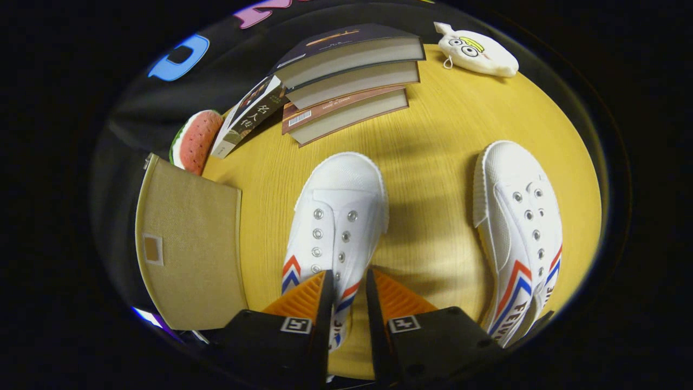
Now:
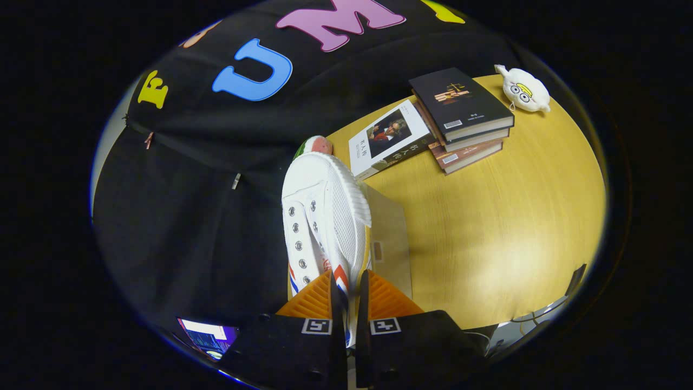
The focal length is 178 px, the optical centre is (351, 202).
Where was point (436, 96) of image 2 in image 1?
[309, 43]
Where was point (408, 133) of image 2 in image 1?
[263, 92]
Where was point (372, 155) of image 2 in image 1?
[229, 125]
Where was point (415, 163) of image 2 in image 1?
[273, 132]
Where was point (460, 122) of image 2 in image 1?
[303, 55]
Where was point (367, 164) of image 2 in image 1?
[221, 138]
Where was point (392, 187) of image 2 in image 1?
[243, 165]
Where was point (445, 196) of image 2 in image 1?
[289, 178]
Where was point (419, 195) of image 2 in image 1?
[261, 177]
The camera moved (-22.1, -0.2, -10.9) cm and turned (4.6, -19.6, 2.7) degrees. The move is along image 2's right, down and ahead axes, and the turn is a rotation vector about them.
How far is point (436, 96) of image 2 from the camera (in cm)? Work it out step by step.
Same point in image 1: (309, 43)
Lens distortion: too large to triangulate
Estimated depth ≈ 31.3 cm
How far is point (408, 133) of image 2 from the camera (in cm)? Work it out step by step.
Same point in image 1: (263, 92)
Lens distortion: too large to triangulate
Estimated depth ≈ 39.9 cm
